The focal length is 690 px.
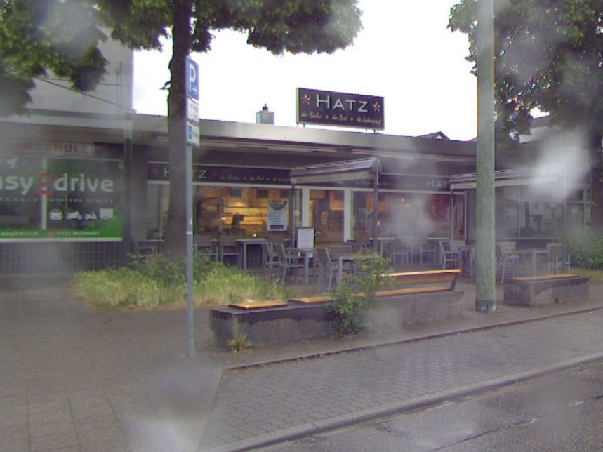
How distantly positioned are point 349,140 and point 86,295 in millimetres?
9828

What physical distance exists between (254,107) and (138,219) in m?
9.40

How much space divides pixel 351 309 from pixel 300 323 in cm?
79

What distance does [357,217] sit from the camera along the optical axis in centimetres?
2579

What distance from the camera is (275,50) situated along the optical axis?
1689 centimetres

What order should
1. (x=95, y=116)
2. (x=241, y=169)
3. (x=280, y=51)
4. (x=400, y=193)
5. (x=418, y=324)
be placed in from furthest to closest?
(x=400, y=193) → (x=241, y=169) → (x=95, y=116) → (x=280, y=51) → (x=418, y=324)

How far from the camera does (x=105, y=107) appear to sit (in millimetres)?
19246

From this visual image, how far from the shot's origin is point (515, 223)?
24.4 meters

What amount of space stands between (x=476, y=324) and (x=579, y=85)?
11122 millimetres

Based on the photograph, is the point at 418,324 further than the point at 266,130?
No

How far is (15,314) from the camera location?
11294mm

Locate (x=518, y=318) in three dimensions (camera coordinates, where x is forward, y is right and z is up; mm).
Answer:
(10090, 3260, -1362)

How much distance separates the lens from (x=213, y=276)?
13213mm

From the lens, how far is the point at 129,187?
64.8 feet

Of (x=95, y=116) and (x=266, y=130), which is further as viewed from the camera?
(x=266, y=130)

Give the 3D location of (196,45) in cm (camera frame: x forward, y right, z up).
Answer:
(1634, -228, 393)

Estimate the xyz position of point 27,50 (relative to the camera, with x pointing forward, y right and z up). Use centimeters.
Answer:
(1212, -427, 271)

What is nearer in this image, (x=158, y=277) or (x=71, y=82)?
(x=158, y=277)

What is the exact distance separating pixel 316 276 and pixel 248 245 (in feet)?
21.8

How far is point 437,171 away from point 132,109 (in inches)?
396

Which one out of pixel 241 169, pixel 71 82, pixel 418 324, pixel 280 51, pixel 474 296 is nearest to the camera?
pixel 418 324

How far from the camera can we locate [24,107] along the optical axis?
17.6 meters

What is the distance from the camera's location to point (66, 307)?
39.4ft
